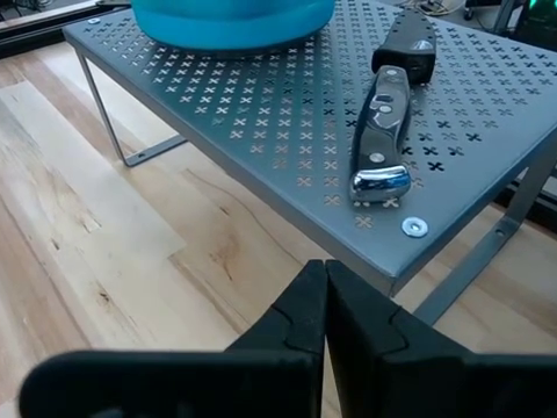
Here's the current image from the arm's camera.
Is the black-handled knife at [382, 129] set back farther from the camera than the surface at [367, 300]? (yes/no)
yes
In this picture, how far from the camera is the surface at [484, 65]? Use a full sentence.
The distance between the lens and the surface at [484, 65] is 22.5 cm.
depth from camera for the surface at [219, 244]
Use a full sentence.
The range from the camera to the surface at [219, 244] is 31.4 cm.
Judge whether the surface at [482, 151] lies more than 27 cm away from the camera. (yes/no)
no
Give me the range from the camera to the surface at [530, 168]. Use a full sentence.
The camera is separated from the surface at [530, 168] by 27.8 cm.
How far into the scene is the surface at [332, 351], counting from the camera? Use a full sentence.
The distance between the lens and the surface at [332, 351] is 8.8 cm.
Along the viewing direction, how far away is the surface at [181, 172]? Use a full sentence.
The z-distance from the camera to the surface at [181, 172] is 38.2 cm.
